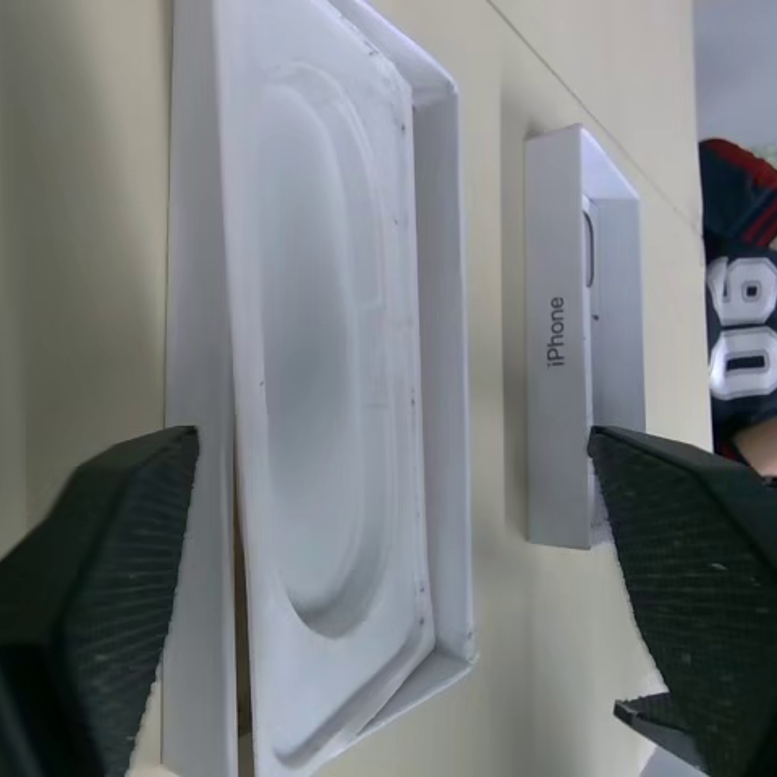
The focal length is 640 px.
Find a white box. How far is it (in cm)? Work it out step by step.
Position in the image: (586, 381)
Edge pixels: (582, 128), (587, 547)
Apparent size = sqrt((587 - 582)^2 + (547 - 128)^2) = 419 px
Physical size: about 18.1 cm
Depth = focal length * physical size / apparent size = 640 * 18.1 / 419 = 27.6 cm
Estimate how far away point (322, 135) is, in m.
0.168
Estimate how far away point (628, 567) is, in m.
0.090
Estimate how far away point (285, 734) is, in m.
0.124
